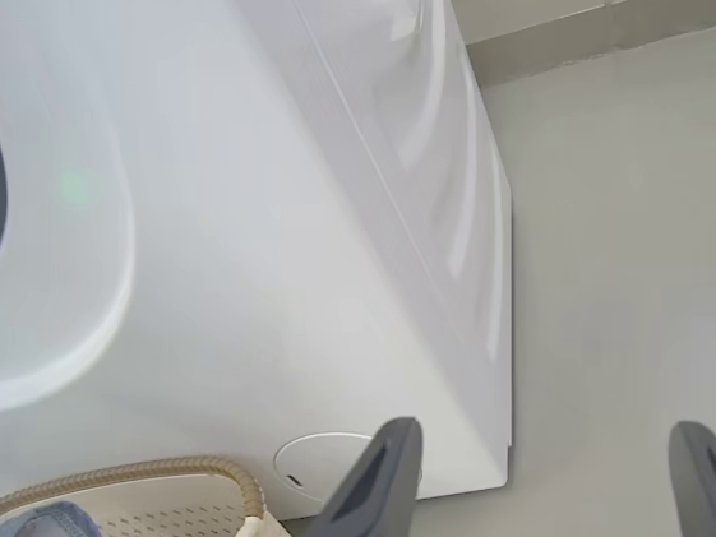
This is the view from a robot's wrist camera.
sensor-to-pixel (512, 420) distance: 51 centimeters
pixel (197, 144) / pixel (645, 216) distance: 49 centimeters
closer to camera (pixel (351, 267) vs pixel (599, 75)): pixel (351, 267)
deeper object, pixel (197, 144) vs pixel (382, 487): pixel (197, 144)
pixel (645, 216) camera range: 63 centimeters
pixel (28, 407) camera depth: 45 centimeters
